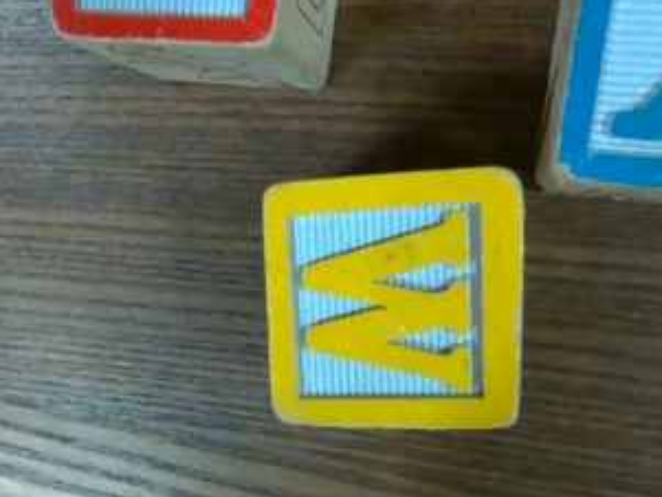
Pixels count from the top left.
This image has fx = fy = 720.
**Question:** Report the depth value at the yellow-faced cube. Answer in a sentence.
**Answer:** Its depth is about 8.2 centimetres.

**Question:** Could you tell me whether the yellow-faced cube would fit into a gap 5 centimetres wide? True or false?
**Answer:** True

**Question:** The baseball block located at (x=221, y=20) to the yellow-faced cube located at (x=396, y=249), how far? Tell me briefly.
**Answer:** Estimated: 3.3 centimetres.

